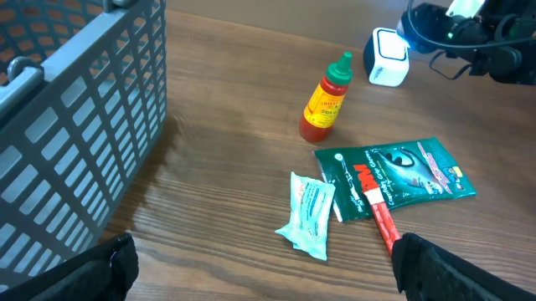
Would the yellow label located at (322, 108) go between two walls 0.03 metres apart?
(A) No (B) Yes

(A)

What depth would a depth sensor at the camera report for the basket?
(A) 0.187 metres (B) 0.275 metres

(A)

